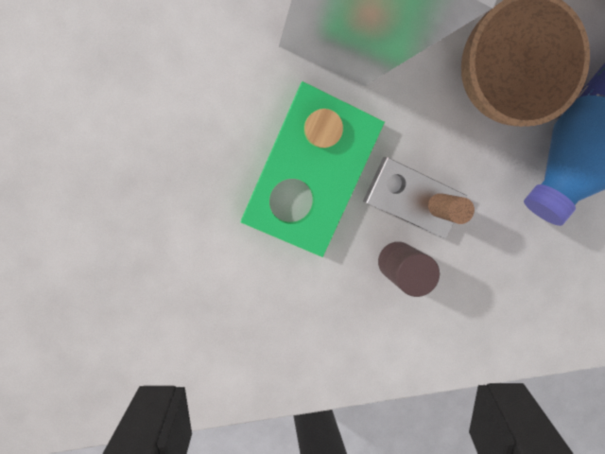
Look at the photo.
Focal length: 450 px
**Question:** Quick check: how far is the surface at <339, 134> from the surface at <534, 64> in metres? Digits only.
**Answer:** 0.15

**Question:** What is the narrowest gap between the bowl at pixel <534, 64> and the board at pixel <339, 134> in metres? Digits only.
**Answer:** 0.06

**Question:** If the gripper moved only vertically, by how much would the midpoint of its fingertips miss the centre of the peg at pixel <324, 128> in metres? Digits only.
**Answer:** 0.08

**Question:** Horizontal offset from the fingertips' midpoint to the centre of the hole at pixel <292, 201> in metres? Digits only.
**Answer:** 0.03

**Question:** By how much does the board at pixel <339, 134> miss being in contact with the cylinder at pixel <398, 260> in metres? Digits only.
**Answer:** 0.04

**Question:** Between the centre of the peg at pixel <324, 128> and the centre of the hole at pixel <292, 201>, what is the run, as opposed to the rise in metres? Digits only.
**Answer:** 0.05

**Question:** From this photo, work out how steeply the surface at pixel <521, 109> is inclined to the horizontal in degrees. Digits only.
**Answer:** 56

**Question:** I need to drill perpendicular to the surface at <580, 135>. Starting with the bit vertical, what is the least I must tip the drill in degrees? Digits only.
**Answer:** 62

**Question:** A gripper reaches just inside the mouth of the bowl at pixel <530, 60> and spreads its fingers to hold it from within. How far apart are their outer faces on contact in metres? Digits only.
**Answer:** 0.08

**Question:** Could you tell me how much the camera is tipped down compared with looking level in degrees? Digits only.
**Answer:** 79

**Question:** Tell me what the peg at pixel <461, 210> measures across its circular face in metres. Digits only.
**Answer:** 0.02

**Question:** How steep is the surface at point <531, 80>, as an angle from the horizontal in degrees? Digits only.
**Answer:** 46

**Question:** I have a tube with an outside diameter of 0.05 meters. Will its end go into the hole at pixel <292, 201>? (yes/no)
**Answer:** no

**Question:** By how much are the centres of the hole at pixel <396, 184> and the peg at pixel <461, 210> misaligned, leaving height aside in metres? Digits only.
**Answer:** 0.04

